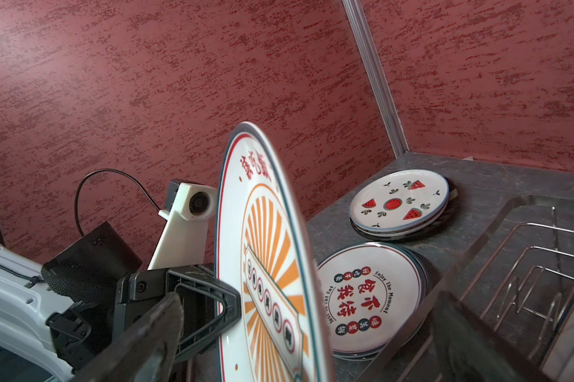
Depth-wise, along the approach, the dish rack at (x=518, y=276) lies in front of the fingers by 18 cm.
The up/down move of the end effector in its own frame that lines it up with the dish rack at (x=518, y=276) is 19 cm down.
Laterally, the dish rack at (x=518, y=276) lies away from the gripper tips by 29 cm right.
